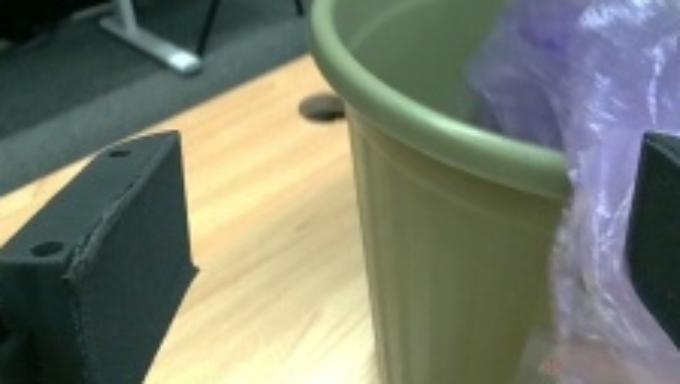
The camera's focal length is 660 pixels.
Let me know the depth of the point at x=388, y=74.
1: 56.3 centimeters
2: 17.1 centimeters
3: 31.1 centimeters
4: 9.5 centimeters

3

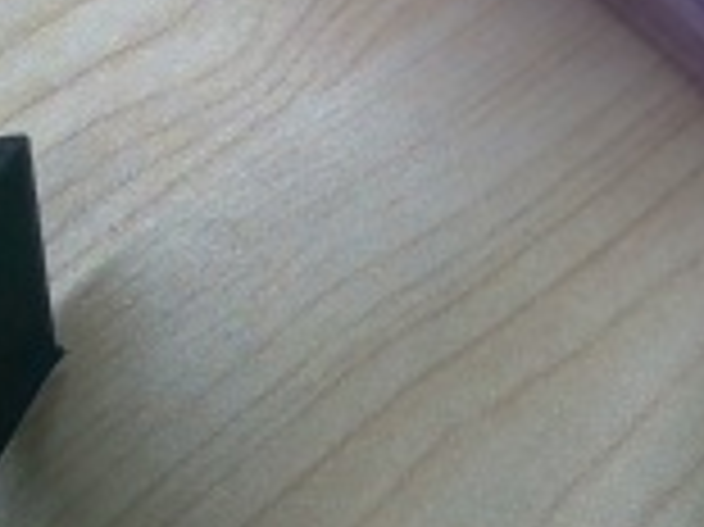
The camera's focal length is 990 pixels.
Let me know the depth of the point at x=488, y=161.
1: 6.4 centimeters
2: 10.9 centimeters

2

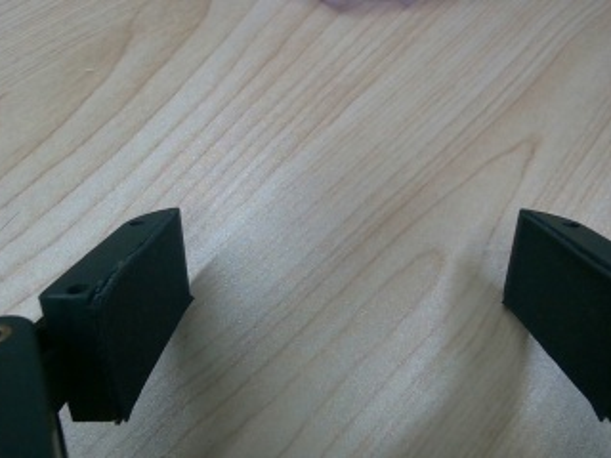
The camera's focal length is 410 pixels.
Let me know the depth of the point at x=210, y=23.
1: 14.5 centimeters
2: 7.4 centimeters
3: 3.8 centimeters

1

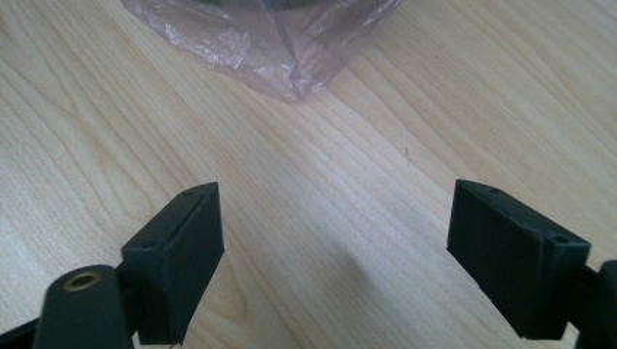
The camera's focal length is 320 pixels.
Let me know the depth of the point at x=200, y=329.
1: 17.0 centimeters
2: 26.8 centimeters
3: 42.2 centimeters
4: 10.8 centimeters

4

